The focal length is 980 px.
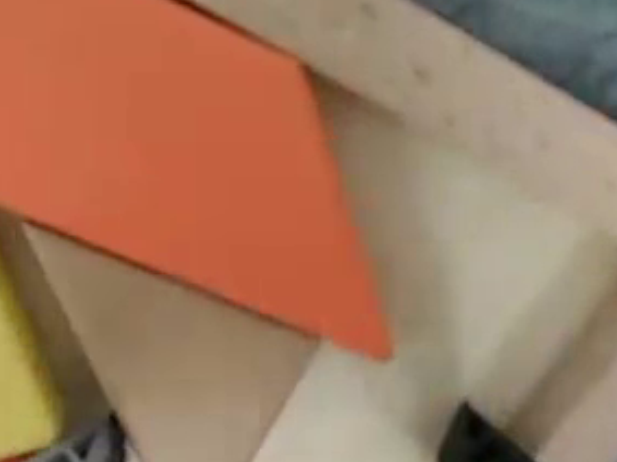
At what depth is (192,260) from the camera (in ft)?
0.339

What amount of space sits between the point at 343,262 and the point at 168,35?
0.030 meters

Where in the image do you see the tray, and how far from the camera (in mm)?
(487, 92), 103 mm

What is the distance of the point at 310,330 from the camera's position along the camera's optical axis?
108mm

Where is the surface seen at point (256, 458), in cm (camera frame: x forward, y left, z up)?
(12.1, 0.6, -2.8)

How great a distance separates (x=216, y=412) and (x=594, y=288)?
46 millimetres

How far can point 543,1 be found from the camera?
0.351 feet

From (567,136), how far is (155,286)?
4.6cm

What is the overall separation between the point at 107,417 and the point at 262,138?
3.9 cm

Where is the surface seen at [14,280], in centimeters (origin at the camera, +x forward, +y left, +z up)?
(10.5, 3.2, -0.5)

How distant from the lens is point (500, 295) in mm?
117

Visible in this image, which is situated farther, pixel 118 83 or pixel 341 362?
pixel 341 362

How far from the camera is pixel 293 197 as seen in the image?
0.336ft

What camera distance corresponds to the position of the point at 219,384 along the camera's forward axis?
0.110 m

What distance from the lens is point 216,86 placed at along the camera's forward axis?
0.098 metres

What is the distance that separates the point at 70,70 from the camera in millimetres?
95
